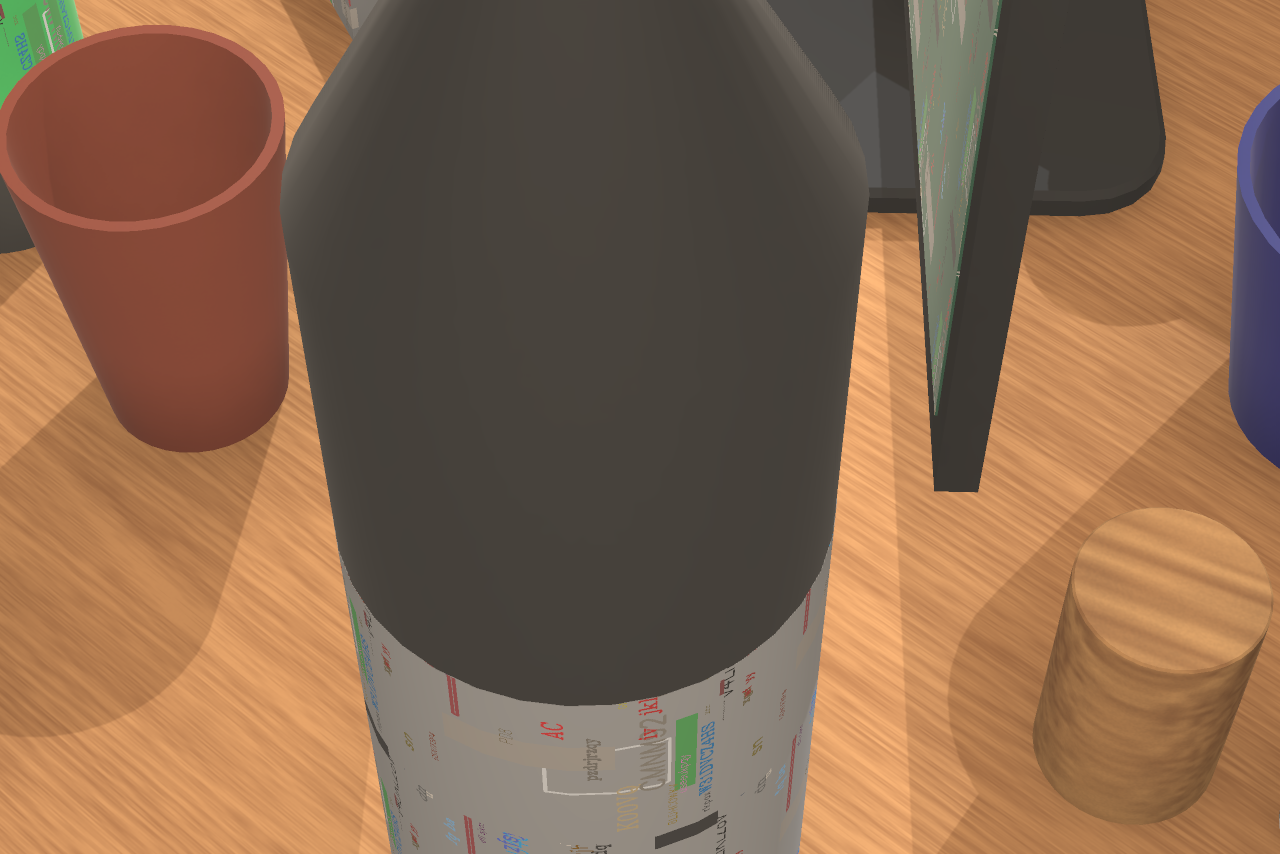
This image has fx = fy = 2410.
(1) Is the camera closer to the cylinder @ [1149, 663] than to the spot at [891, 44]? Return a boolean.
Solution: True
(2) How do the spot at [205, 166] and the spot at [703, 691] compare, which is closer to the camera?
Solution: The spot at [703, 691]
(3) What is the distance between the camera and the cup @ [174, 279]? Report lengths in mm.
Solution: 557 mm
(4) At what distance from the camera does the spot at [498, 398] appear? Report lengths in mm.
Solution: 333 mm
